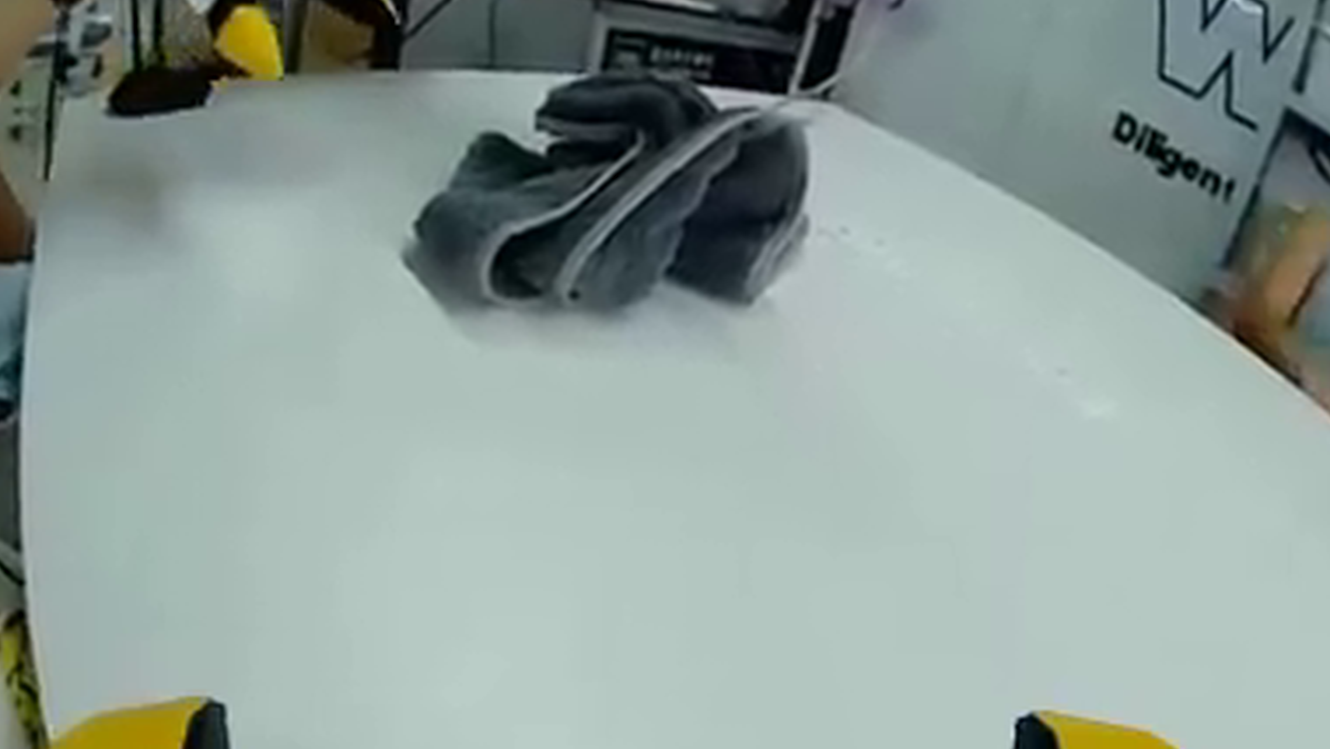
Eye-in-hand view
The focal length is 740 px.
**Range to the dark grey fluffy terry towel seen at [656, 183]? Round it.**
0.40 m from the camera.

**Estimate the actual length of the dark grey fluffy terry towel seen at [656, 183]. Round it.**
I'd say 0.22 m.

